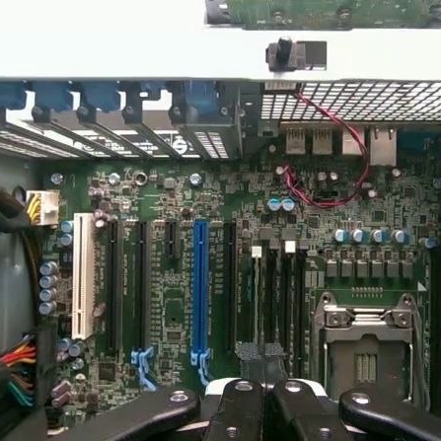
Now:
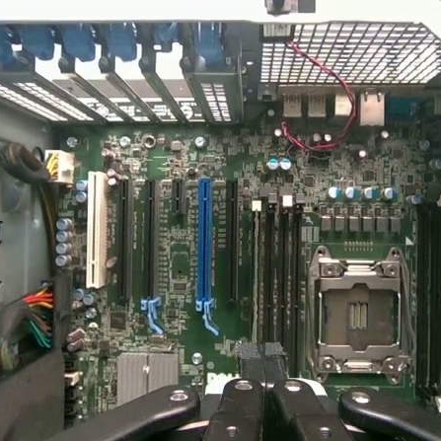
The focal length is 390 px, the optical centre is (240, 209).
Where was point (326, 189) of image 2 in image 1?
[332, 231]
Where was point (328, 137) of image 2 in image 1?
[334, 176]
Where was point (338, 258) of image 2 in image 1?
[345, 306]
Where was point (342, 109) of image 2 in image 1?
[350, 147]
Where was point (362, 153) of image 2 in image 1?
[372, 193]
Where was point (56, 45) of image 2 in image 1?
[28, 93]
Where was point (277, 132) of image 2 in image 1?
[279, 170]
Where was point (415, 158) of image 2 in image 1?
[429, 196]
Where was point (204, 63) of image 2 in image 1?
[197, 114]
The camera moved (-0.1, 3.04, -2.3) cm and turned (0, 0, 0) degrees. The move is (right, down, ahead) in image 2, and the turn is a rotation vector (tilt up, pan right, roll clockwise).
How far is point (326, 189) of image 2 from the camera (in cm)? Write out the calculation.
Match in image 1: (332, 231)
Lens distortion: small
Without the rotation = (332, 231) rotated by (0, 0, 0) degrees = (332, 231)
Disparity in y = 231 - 189 = 42 px
Pixels from centre = 231 - 209 = 22 px
Depth = (focal length * move down - pixels from centre * move ahead) / disparity = (390 * 3.04 - 22 * (-2.3)) / 42 = (1185.6 - (-50.6)) / 42 = 1236.2 / 42 = 29.4 cm
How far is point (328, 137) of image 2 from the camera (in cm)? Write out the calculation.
Match in image 1: (334, 176)
Lens distortion: small
Without the rotation = (334, 176) rotated by (0, 0, 0) degrees = (334, 176)
Disparity in y = 176 - 137 = 39 px
Pixels from centre = 176 - 209 = -33 px
Depth = (focal length * move down - pixels from centre * move ahead) / disparity = (390 * 3.04 - (-33) * (-2.3)) / 39 = (1185.6 - 75.9) / 39 = 1109.7 / 39 = 28.5 cm
